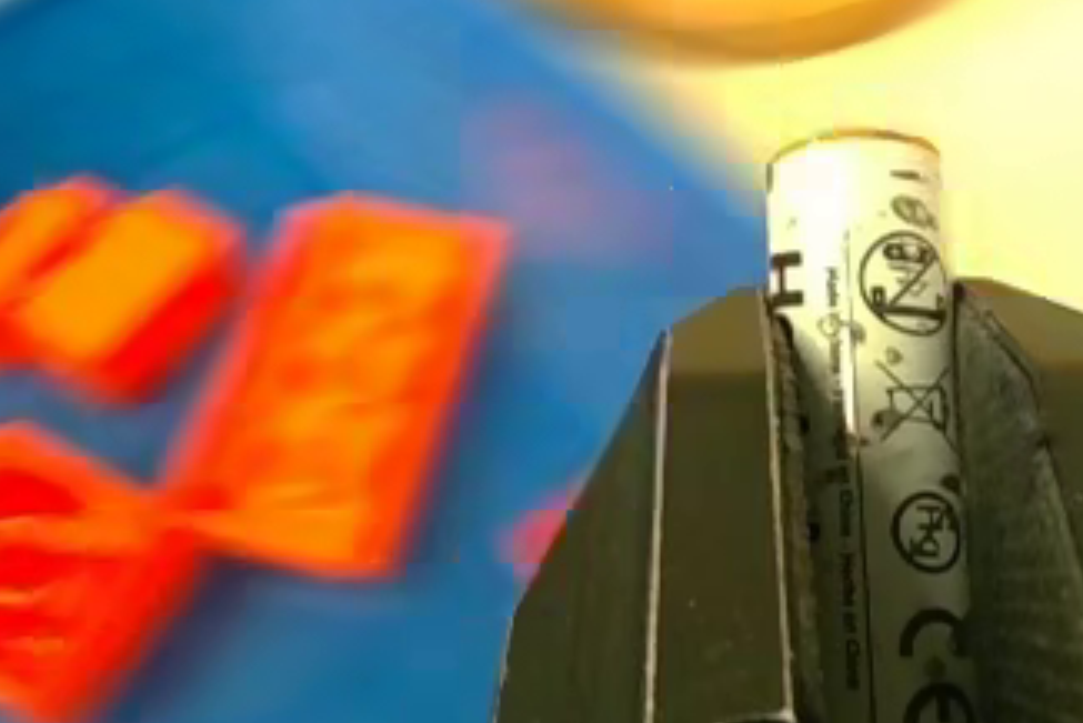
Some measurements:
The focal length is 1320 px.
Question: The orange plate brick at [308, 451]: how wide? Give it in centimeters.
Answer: 3.5 centimeters.

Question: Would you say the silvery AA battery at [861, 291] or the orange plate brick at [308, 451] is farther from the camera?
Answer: The orange plate brick.

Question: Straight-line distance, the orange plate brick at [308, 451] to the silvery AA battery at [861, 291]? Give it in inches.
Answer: 4.9 inches.

